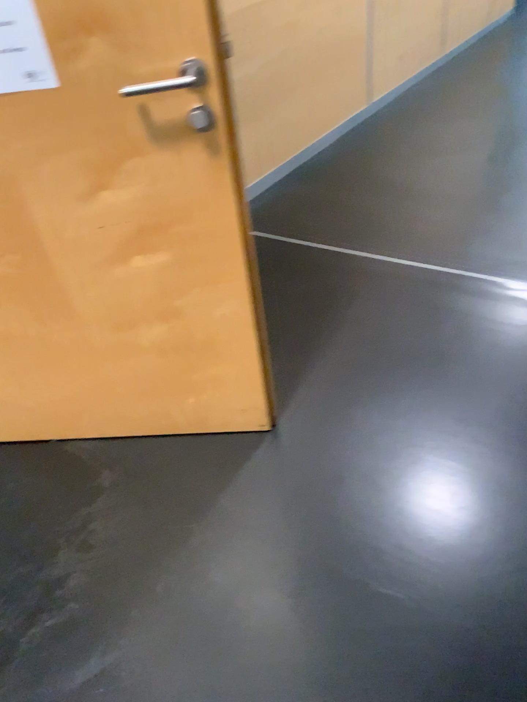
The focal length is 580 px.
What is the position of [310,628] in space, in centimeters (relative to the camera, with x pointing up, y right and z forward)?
(-64, 11, 132)

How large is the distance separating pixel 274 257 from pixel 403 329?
0.73m

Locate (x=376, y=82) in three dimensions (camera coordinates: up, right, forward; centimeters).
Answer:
(188, 82, 418)

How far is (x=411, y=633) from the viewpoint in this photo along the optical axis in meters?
1.28

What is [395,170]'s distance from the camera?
3240 mm

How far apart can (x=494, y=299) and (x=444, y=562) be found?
1124 millimetres

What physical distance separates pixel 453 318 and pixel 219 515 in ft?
3.65

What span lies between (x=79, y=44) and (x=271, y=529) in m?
1.19

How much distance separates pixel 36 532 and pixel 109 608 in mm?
343

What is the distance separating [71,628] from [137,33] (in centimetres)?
130

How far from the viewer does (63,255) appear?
140 cm

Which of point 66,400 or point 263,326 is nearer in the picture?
point 66,400

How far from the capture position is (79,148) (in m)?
1.23

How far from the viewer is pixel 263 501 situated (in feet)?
5.22

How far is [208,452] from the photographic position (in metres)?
1.75

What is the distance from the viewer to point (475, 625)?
1280 millimetres

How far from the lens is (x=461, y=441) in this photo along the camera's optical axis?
1.67 meters

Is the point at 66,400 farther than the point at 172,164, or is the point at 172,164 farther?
the point at 66,400

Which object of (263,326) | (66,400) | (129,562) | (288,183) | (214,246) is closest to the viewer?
(214,246)

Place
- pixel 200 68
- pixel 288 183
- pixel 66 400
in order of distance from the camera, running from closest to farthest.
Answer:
pixel 200 68 → pixel 66 400 → pixel 288 183

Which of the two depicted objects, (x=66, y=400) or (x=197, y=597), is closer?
(x=197, y=597)

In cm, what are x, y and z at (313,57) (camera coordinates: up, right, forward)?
(162, 29, 329)

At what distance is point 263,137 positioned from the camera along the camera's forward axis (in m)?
2.99
